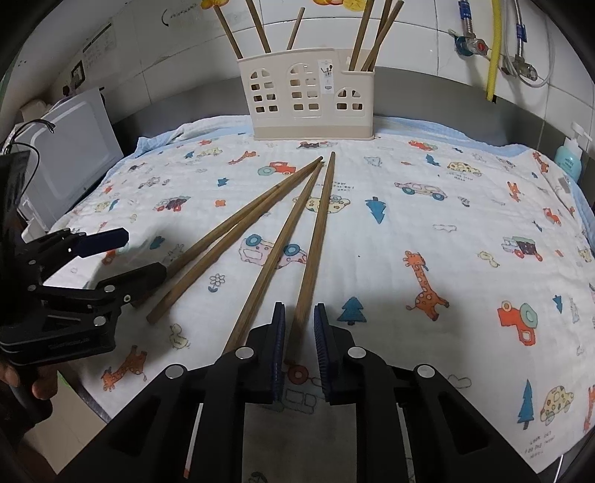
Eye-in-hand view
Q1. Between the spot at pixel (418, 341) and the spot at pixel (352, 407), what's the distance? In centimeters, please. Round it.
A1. 5 centimetres

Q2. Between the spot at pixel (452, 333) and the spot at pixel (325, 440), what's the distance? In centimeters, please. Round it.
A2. 9 centimetres

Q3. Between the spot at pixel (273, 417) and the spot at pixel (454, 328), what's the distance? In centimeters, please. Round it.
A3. 11 centimetres

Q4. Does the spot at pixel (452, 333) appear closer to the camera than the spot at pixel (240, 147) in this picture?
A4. yes

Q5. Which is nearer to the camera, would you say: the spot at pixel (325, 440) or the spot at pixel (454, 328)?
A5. the spot at pixel (325, 440)

